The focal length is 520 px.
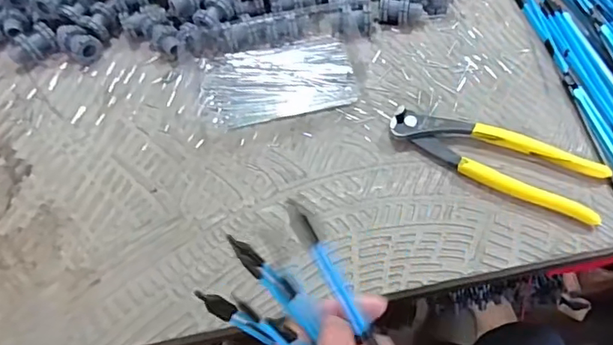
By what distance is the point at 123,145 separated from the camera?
43.4 centimetres

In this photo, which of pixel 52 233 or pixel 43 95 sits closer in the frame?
pixel 52 233

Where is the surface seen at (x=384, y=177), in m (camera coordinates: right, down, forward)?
(0.062, 0.004, 0.393)

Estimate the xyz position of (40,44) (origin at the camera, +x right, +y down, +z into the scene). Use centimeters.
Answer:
(-22.0, -10.9, 47.9)

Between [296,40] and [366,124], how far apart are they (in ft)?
0.349

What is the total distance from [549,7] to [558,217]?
0.679 ft

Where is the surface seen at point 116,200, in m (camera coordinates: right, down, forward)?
(-0.135, 0.020, 0.408)

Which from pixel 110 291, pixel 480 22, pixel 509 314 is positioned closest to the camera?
pixel 110 291

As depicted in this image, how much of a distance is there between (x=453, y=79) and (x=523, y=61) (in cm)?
6.6

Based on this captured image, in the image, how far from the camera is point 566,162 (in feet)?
1.221

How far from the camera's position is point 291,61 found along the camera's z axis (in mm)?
455

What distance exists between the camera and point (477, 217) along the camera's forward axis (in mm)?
367

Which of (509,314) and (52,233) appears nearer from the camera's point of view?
(52,233)

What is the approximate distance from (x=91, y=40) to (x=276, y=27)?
0.511 ft

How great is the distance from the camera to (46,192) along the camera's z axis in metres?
0.419

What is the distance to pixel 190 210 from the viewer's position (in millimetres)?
398

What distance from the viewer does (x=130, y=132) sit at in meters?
0.440

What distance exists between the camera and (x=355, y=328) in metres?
0.241

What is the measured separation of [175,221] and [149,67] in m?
0.151

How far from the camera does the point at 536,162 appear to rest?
38.8 cm

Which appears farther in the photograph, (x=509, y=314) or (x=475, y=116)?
(x=509, y=314)

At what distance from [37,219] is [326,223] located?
0.206 m

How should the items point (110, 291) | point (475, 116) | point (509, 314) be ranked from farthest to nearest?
1. point (509, 314)
2. point (475, 116)
3. point (110, 291)
